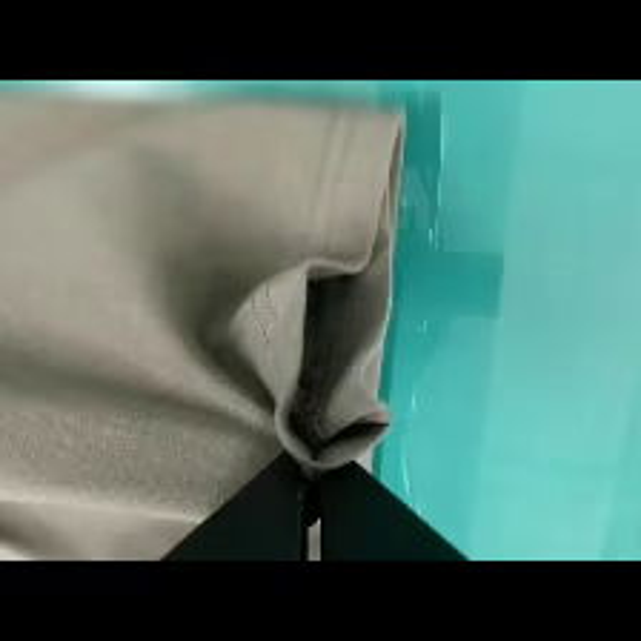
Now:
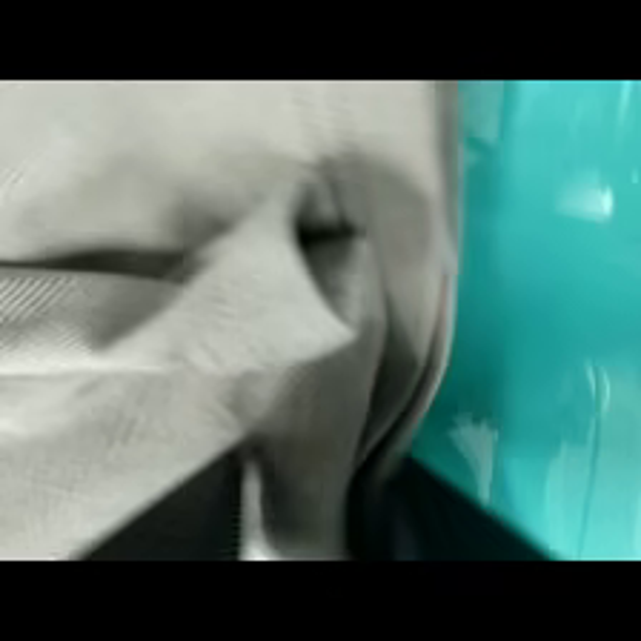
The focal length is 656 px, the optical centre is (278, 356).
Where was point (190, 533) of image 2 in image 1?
on the gripper
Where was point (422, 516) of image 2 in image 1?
on the gripper
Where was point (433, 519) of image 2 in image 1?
on the gripper
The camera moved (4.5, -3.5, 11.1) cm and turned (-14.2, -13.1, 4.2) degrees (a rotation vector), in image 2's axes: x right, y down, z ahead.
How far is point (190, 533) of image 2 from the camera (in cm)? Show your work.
In image 1: it moves with the camera, so can't triangulate
Estimated depth ~ 11.5 cm
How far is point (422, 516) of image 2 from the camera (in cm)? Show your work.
In image 1: it moves with the camera, so can't triangulate
Estimated depth ~ 12.2 cm
